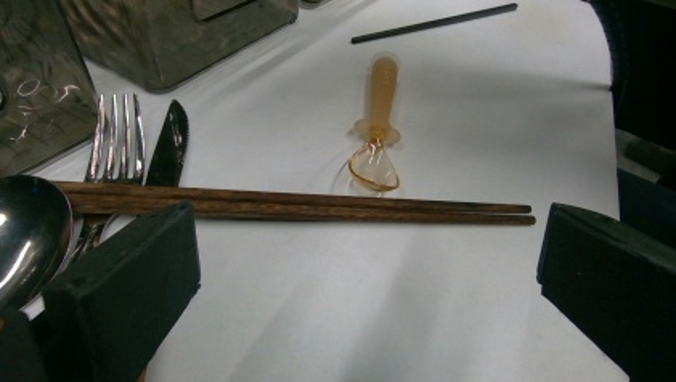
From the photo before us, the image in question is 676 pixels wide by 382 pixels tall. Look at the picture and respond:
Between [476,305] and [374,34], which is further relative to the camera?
[374,34]

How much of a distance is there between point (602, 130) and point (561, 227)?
0.241 meters

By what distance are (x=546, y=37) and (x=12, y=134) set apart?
43.7 cm

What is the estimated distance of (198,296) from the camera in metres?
0.132

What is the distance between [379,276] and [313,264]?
0.095 ft

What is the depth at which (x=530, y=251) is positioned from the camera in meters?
0.175

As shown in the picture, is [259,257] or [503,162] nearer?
[259,257]

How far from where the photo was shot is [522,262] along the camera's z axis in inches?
6.68

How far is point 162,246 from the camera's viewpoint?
0.234 ft

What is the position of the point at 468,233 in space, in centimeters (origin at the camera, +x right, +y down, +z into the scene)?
(6.6, 2.1, 17.6)

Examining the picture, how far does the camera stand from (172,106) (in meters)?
0.196

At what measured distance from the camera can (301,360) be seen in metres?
0.124

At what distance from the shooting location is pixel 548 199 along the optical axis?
201mm

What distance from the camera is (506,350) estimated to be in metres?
0.140

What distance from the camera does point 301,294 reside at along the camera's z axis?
0.460 ft

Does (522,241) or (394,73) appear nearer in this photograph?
(522,241)

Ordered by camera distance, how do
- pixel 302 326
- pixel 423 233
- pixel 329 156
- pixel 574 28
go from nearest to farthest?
1. pixel 302 326
2. pixel 423 233
3. pixel 329 156
4. pixel 574 28

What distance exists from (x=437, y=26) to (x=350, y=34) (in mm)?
98

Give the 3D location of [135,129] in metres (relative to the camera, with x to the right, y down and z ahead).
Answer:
(-0.104, -0.032, 0.178)

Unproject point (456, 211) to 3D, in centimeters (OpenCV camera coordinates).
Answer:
(6.0, 1.0, 17.6)

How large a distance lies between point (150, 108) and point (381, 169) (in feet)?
0.440

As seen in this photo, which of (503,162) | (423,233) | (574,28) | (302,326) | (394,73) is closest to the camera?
(302,326)

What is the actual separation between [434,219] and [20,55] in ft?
0.606
